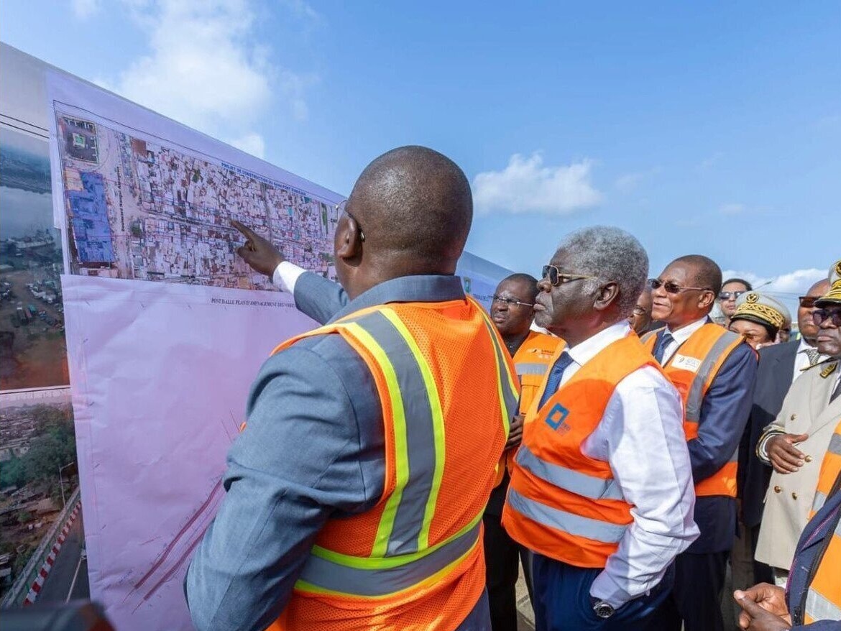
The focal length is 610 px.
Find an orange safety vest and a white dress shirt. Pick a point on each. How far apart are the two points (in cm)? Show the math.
Orange safety vest: pixel (566, 475), depth ≈ 148.0 cm
White dress shirt: pixel (642, 472), depth ≈ 135.0 cm
Offset across the image ≈ 15.8 cm
Depth offset = 148.0 - 135.0 = 13.0 cm
Distance = √(offset across the image² + depth offset²) = √(15.8² + 13.0²) = 20.5 cm
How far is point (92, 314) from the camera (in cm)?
110.3
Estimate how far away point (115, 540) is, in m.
1.138
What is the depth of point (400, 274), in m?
1.008
